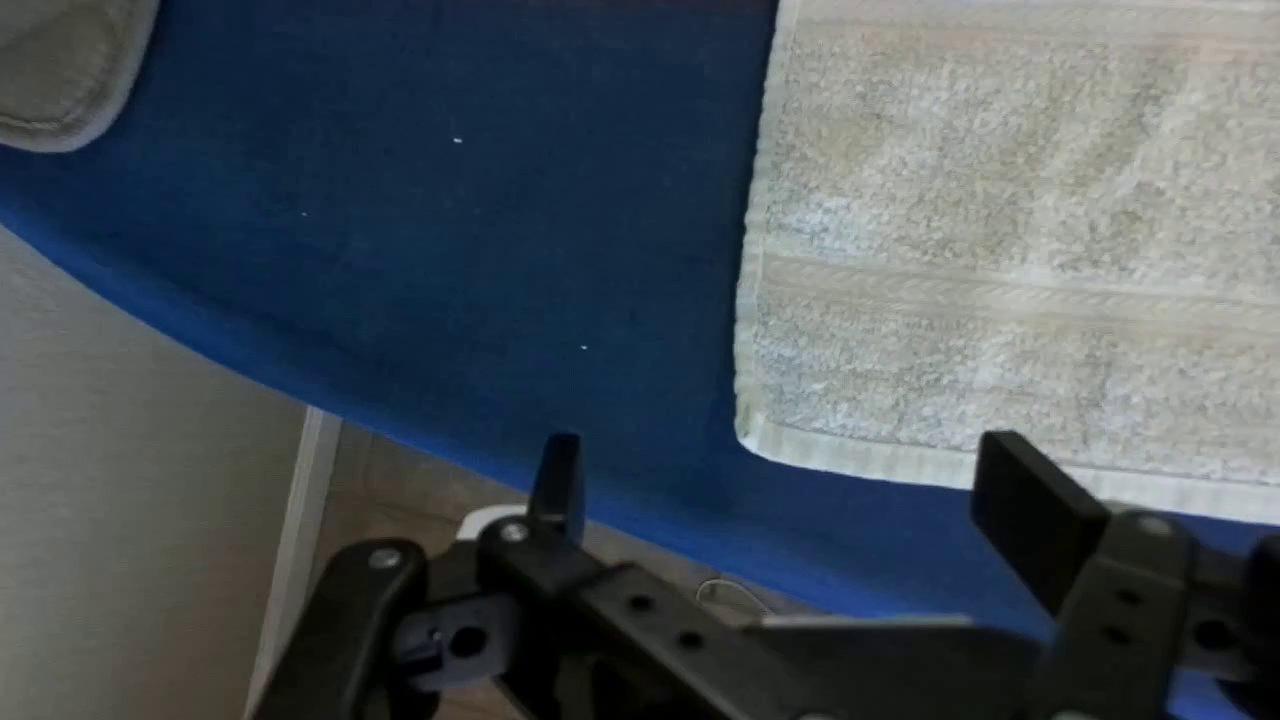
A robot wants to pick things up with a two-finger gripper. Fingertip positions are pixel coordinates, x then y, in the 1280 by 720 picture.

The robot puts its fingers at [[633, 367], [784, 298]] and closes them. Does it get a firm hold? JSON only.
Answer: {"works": false, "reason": "slips"}

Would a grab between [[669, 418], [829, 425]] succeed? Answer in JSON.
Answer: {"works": true}

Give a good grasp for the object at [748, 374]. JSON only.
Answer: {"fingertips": [[714, 403], [781, 399]]}

